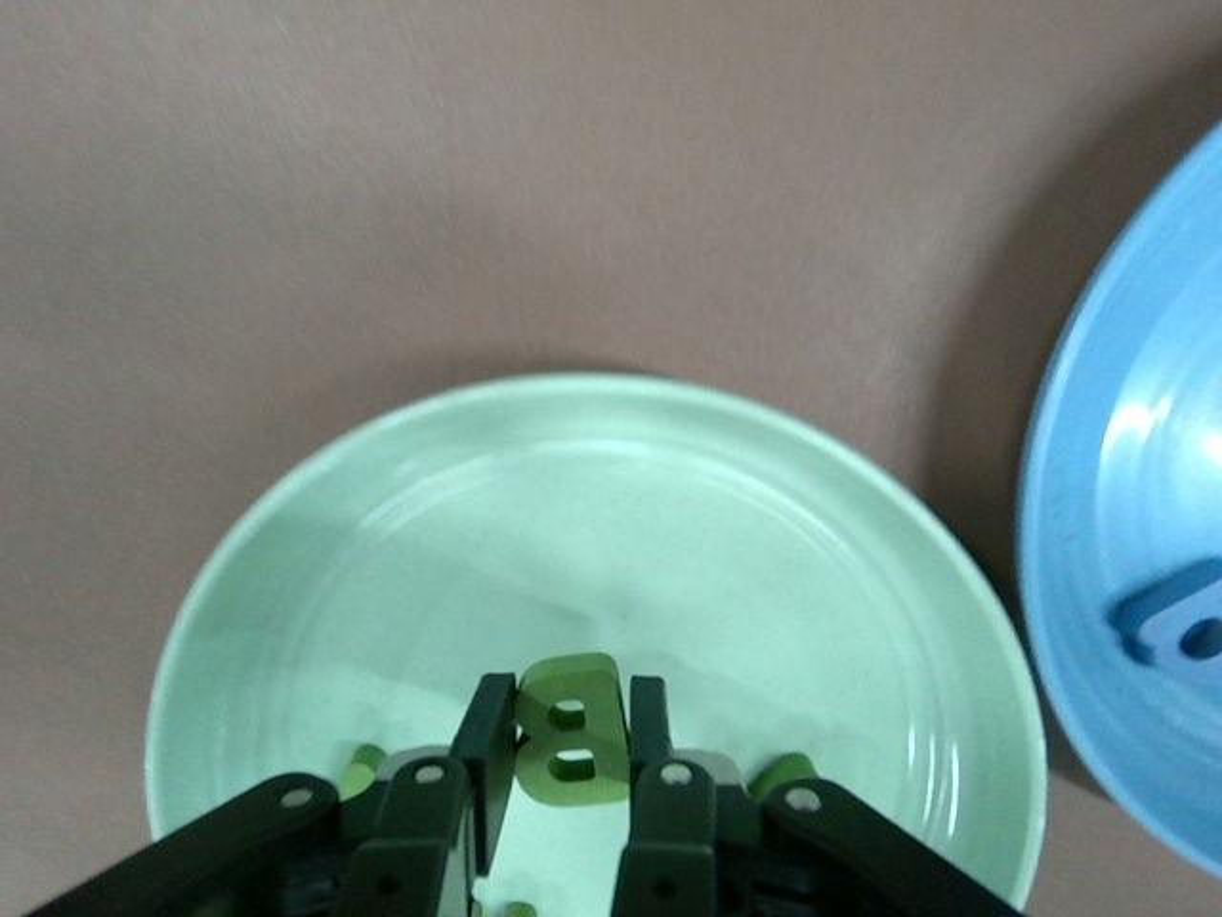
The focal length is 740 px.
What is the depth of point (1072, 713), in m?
0.153
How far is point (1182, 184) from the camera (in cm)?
13.4
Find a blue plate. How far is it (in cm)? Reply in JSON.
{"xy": [1121, 467], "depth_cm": 16.4}
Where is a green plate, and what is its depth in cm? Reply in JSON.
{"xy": [669, 526], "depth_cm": 17.1}
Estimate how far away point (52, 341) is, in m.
0.171
